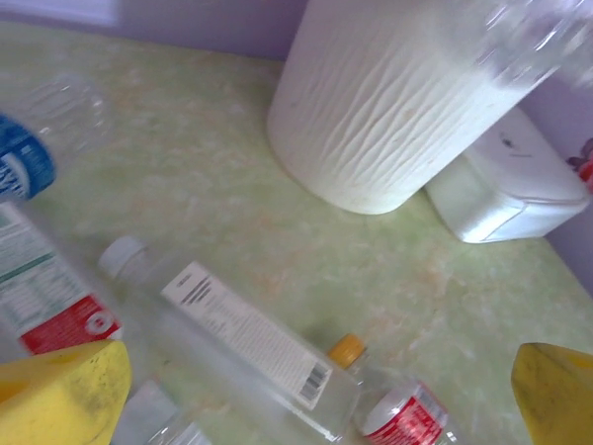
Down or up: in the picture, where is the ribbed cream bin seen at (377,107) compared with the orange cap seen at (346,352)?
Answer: Up.
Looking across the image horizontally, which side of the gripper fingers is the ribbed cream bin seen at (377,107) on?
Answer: Right.
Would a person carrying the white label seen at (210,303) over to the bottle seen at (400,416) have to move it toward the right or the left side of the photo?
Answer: Right.
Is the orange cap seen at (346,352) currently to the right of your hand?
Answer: Yes.
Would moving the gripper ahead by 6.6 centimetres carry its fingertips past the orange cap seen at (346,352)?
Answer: No.
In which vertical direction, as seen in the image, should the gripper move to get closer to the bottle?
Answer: Down.
